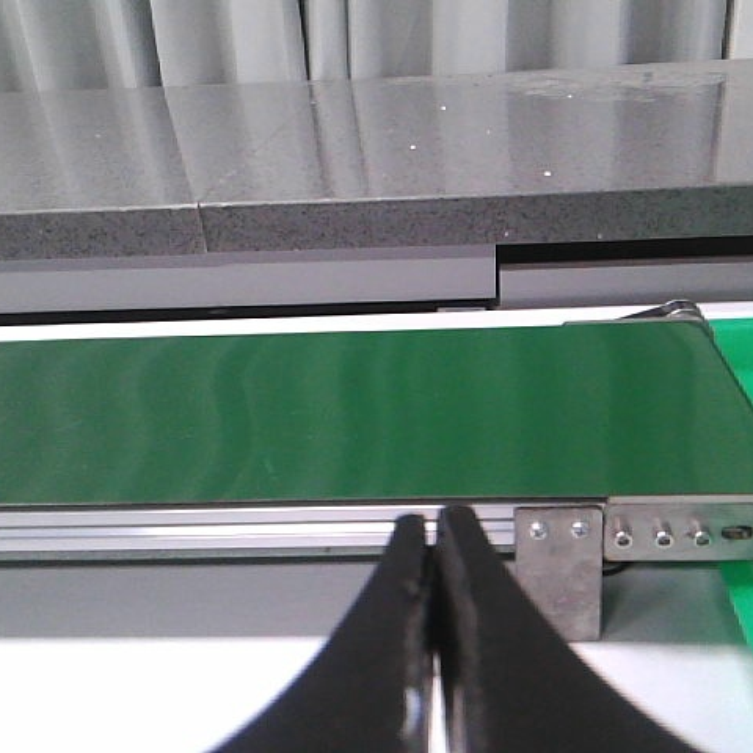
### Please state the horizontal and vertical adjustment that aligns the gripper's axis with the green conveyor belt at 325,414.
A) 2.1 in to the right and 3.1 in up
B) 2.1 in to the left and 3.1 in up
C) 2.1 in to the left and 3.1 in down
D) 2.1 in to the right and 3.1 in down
C

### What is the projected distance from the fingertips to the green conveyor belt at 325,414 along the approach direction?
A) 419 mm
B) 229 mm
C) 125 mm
B

